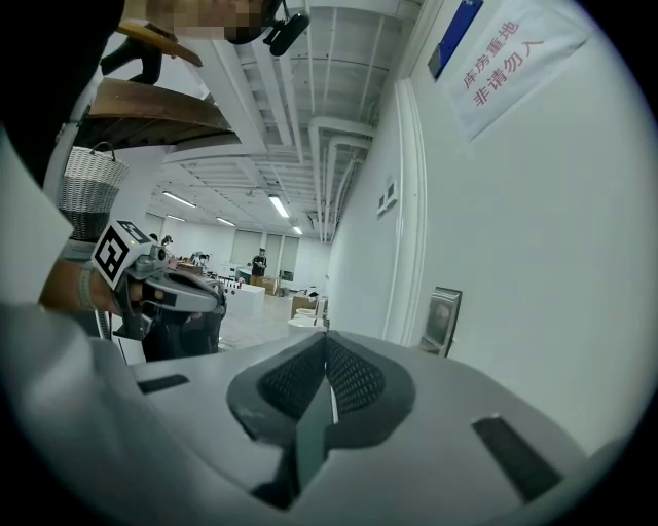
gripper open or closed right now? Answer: It's closed, with the fingertips together.
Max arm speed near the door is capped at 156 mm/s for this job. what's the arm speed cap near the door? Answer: 156 mm/s
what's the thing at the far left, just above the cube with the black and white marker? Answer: It's a woven basket with a handle.
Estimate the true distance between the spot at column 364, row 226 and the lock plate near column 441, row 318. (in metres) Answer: 0.85 m
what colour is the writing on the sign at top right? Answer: Red
